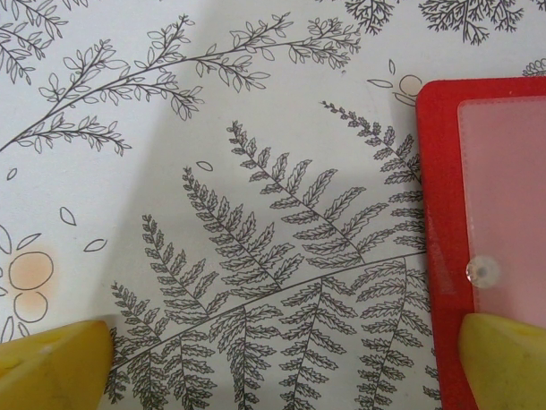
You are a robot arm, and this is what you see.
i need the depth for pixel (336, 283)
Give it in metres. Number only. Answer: 0.098
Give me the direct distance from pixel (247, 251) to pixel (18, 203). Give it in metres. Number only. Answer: 0.070
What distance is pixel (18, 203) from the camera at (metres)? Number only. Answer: 0.103
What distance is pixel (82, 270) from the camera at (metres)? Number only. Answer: 0.100
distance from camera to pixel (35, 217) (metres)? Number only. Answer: 0.103
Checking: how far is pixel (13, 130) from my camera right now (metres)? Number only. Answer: 0.107
